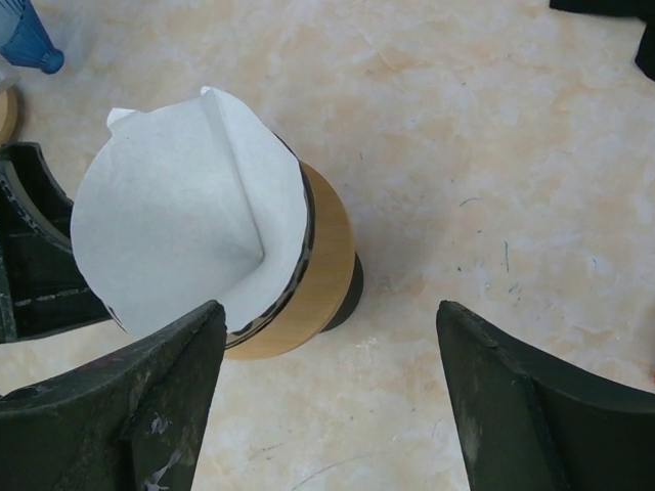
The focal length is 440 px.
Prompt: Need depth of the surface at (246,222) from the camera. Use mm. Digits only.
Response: 225

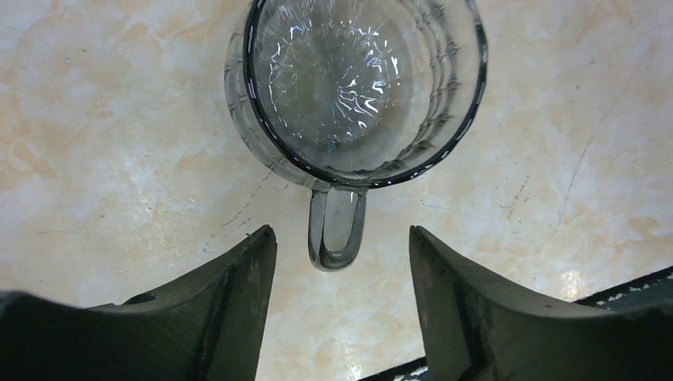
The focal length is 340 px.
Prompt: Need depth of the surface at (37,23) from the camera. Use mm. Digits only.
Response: 166

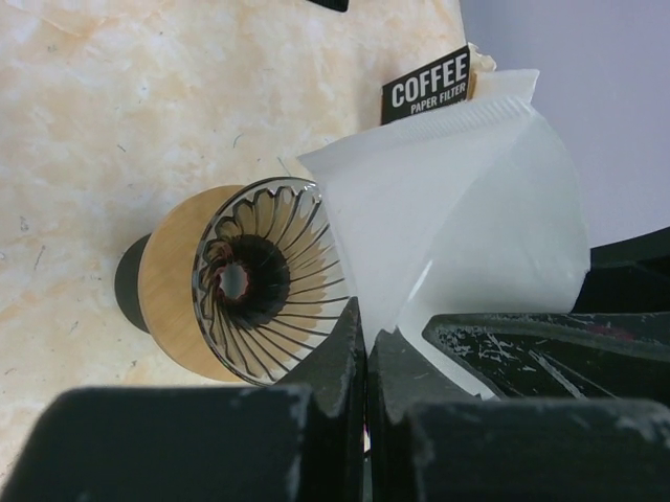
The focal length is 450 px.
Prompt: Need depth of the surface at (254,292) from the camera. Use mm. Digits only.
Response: 299

